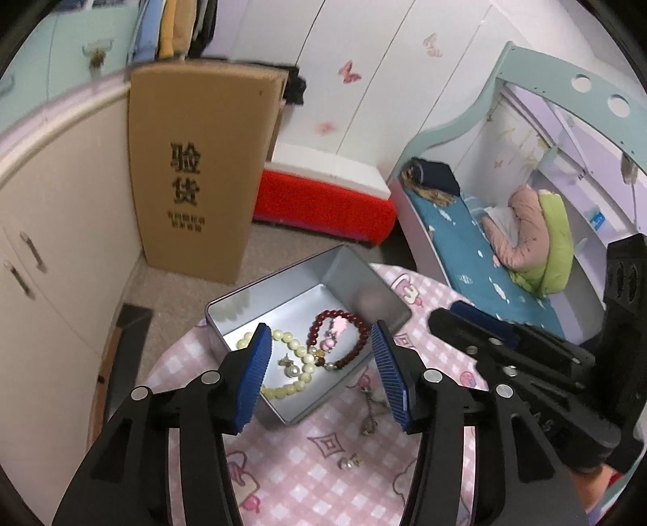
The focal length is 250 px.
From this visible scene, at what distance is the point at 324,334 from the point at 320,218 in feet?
3.593

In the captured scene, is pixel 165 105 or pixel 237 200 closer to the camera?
pixel 165 105

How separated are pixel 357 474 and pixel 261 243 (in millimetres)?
1189

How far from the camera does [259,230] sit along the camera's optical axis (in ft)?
4.281

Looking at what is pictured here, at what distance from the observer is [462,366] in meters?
0.269

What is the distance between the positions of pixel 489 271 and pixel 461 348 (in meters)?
1.248

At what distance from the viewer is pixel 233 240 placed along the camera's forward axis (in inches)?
34.59

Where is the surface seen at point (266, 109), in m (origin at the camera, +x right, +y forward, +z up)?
(-0.135, 0.536, 0.410)

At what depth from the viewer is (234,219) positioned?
2.652 feet

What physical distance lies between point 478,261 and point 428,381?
1.273 metres

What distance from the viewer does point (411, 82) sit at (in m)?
1.014

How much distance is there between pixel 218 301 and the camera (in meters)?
0.153

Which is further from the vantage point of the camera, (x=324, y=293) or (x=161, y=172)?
(x=161, y=172)

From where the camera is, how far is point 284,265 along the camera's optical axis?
1219 mm

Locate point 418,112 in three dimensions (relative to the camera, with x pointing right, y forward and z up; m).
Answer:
(0.572, 1.156, 0.908)

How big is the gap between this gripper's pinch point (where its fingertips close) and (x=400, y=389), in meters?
0.063

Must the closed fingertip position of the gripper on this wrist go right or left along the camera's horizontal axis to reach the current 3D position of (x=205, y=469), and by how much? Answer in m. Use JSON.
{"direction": "left", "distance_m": 0.027}

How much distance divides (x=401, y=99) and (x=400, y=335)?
1367mm

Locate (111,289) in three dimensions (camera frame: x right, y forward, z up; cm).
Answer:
(-74.6, 66.3, -6.9)

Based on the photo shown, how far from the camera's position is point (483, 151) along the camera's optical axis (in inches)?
51.77

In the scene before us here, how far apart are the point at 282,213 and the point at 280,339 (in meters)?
1.090

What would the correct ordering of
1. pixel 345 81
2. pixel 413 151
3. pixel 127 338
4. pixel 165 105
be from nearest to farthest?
pixel 165 105 < pixel 127 338 < pixel 345 81 < pixel 413 151

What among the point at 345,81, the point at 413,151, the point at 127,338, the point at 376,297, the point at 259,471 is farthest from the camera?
the point at 413,151

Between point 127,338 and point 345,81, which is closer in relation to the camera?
point 127,338

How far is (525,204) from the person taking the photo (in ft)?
3.608

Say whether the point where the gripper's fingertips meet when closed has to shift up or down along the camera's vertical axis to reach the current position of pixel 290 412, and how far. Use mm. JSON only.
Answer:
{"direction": "down", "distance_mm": 83}

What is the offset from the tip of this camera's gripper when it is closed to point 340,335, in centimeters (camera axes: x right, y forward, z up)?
(2.1, 11.4, -3.1)
